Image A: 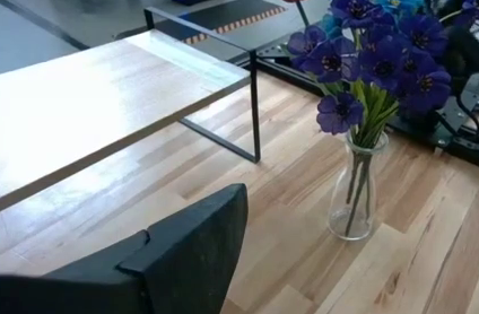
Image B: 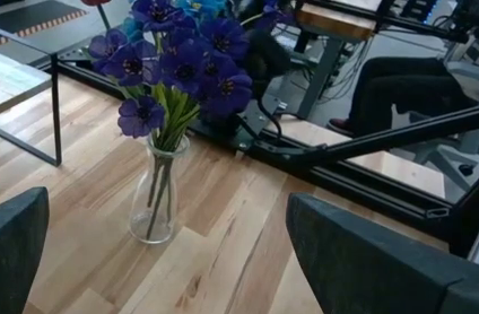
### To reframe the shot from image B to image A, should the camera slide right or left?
Left

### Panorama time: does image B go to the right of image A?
Yes

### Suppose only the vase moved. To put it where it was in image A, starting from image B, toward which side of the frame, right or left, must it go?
Right

